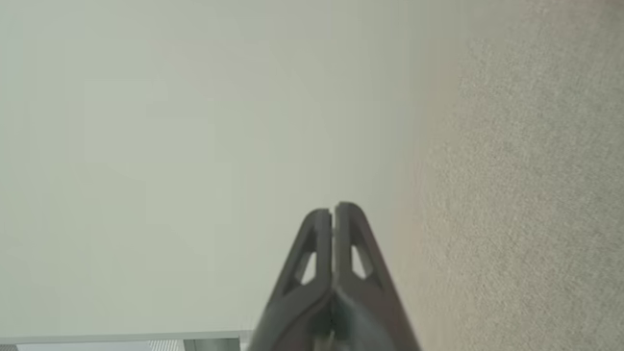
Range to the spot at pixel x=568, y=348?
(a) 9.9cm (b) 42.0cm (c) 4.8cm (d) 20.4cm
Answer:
d
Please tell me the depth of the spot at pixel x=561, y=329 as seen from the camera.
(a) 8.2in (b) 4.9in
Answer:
a
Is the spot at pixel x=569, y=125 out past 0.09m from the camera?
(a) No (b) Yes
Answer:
b
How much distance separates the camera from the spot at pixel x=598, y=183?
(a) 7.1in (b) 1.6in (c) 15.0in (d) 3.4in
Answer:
a
